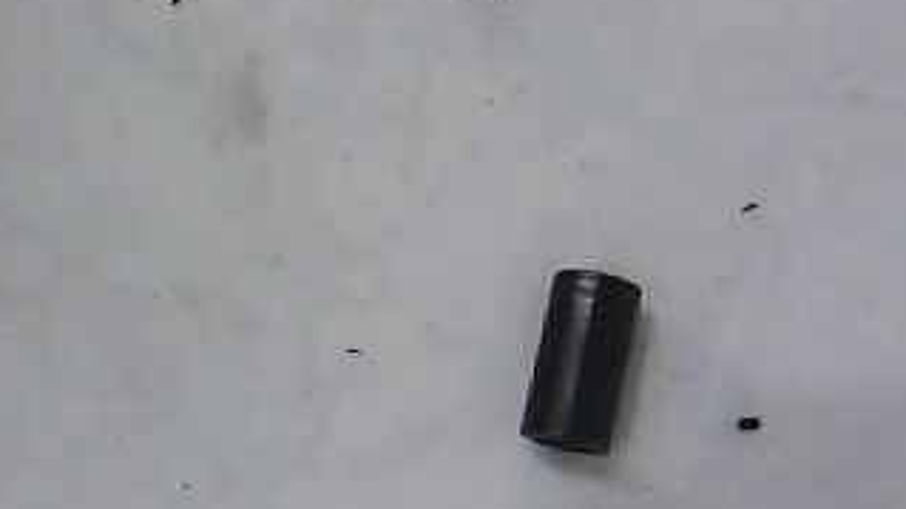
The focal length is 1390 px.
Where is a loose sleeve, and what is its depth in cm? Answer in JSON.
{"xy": [583, 356], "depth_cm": 27.3}
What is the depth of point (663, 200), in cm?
29.5
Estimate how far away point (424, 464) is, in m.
0.291
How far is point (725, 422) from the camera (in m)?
0.284
